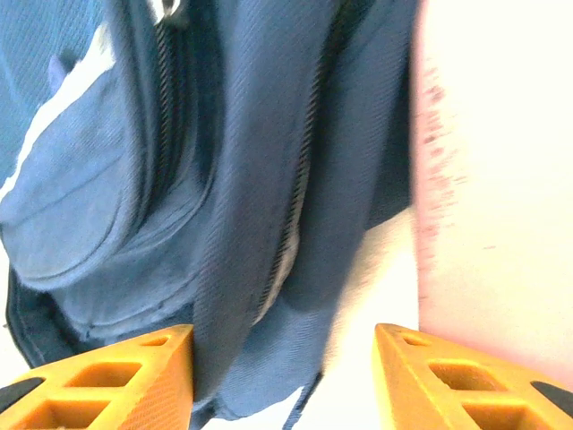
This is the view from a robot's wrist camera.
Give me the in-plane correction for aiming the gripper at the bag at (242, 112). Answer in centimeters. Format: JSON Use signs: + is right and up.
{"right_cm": -0.9, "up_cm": 5.8}

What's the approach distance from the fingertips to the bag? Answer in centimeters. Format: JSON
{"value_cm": 0.6}

